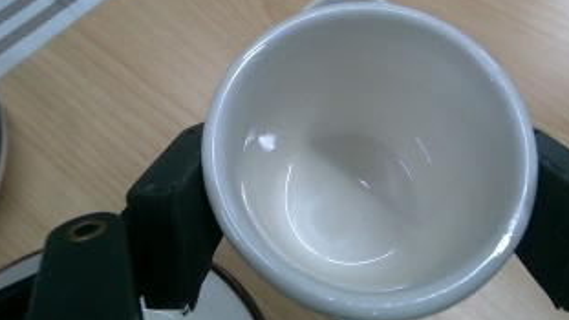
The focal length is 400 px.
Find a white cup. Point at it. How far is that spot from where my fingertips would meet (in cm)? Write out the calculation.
Where the fingertips would meet: at (352, 144), depth ≈ 11.2 cm
White cup: at (370, 154), depth ≈ 9.6 cm
Forward = object depth - fingertip depth = 9.6 - 11.2 = -1.6 cm
Right of the fingertips ≈ 0.3 cm
Down from the fingertips ≈ 0.1 cm
Distance = √(forward² + right² + down²) = √((-1.6)² + 0.3² + 0.1²) = 1.6 cm
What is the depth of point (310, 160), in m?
0.095
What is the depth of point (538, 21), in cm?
30.9
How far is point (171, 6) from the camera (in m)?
0.296
